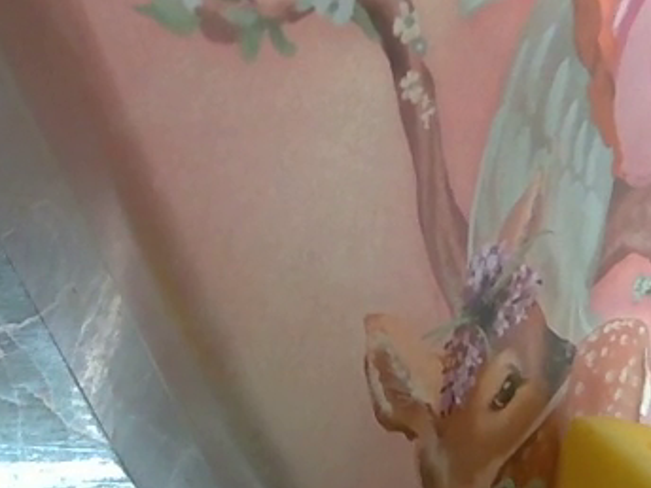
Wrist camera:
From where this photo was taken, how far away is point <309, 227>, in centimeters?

7.0 centimeters

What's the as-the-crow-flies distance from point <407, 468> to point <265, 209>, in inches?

1.4 inches

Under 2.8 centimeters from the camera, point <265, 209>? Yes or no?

no

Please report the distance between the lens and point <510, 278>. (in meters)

0.086 meters

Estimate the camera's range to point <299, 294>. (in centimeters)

7.1 centimeters

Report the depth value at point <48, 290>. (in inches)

5.2 inches

